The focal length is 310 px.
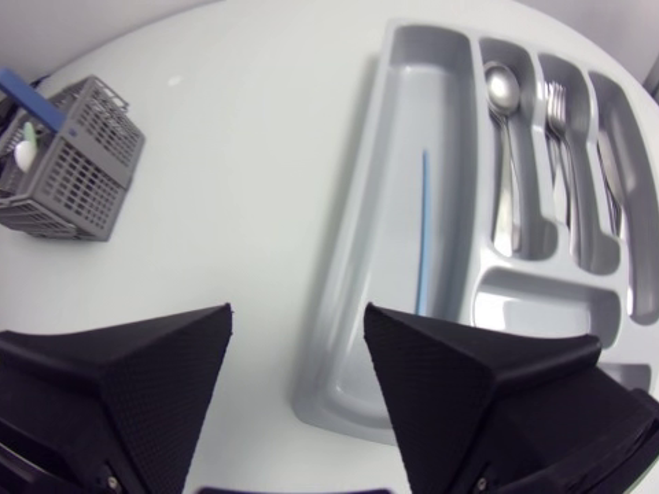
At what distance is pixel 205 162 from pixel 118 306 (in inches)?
6.71

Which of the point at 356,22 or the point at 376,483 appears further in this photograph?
the point at 356,22

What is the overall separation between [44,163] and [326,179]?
259 millimetres

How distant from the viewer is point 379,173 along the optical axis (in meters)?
0.24

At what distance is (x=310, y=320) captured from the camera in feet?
0.73

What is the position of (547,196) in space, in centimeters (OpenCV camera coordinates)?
(17.1, -3.6, 19.9)

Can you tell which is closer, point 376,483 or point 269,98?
point 376,483

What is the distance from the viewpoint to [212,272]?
247 mm

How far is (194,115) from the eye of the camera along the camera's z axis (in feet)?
1.05

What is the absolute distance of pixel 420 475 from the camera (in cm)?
6.8

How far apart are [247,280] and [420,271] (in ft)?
0.43

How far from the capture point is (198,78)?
348mm

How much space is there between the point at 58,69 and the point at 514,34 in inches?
45.01

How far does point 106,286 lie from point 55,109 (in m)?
0.18

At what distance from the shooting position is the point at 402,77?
0.934 feet

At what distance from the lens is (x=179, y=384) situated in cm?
7.1

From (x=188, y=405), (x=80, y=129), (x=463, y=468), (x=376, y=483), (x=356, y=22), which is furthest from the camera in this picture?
(x=356, y=22)

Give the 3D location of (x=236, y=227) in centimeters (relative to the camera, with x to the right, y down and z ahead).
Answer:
(-7.9, -1.7, 25.8)

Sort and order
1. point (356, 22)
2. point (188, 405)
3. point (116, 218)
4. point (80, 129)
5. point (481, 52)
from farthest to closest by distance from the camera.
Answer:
point (356, 22) > point (116, 218) > point (481, 52) > point (80, 129) > point (188, 405)

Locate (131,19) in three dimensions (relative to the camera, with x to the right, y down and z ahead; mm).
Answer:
(-450, -528, 469)

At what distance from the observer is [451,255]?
0.716ft

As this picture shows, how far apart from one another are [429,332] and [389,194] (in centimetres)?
18.5

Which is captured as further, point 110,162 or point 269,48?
point 269,48
